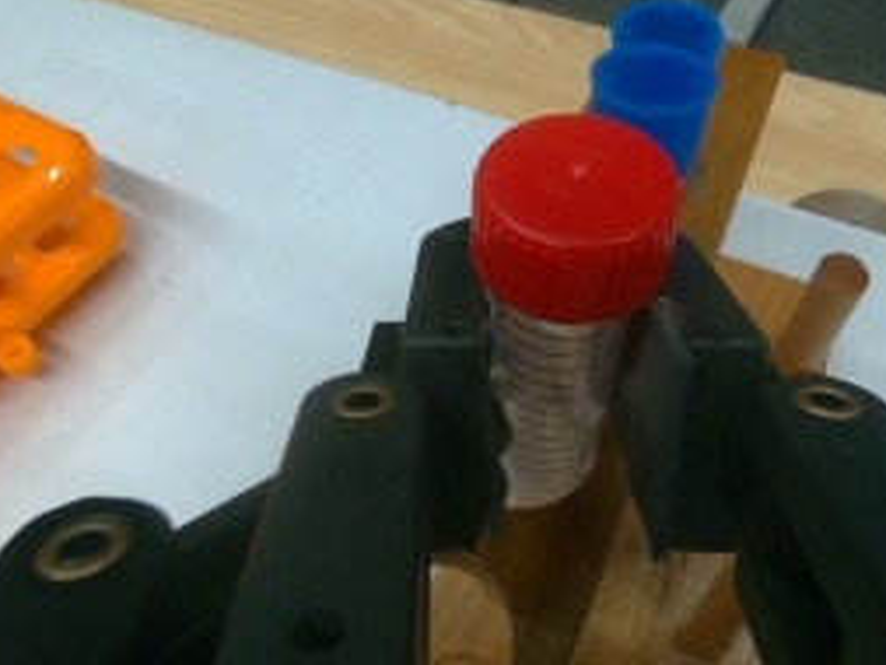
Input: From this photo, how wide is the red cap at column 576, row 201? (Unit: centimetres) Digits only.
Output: 2.0
